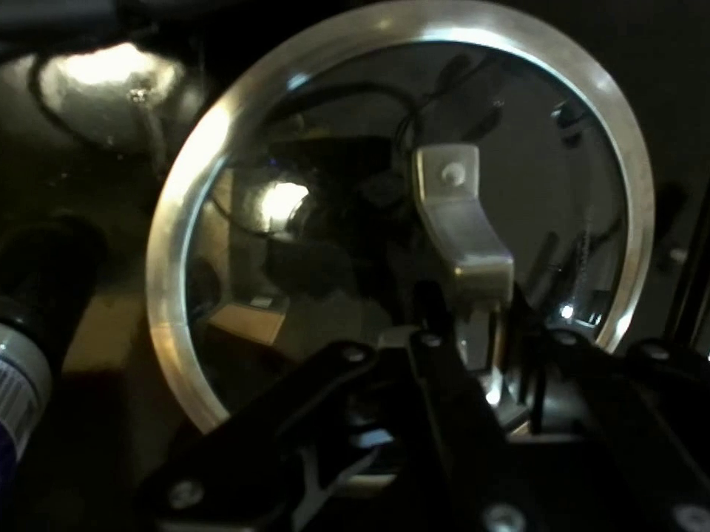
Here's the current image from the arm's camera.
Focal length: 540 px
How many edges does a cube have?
Twelve edges
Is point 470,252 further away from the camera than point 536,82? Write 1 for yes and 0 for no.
0
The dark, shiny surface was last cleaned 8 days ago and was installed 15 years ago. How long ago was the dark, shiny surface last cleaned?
It was last cleaned 8 days ago.
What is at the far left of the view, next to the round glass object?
A cylindrical container with a barcode label
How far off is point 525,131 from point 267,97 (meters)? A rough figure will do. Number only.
0.09
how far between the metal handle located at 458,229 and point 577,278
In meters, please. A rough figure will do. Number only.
0.07
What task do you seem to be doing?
Picking up or placing a lid
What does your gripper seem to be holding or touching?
Your gripper seems to be at the metal handle of a round glass lid.
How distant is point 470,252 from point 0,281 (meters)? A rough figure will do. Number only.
0.15
